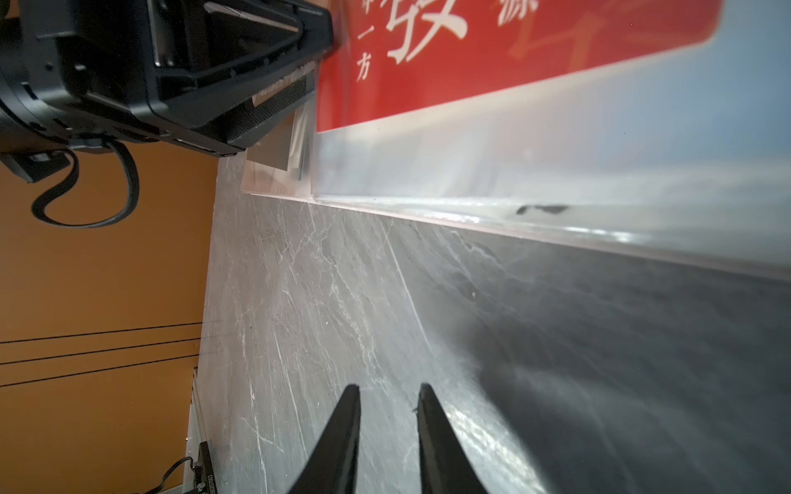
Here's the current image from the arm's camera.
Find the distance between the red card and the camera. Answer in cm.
10.7cm
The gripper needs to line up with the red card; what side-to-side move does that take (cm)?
1.2cm to the right
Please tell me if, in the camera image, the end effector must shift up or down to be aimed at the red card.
up
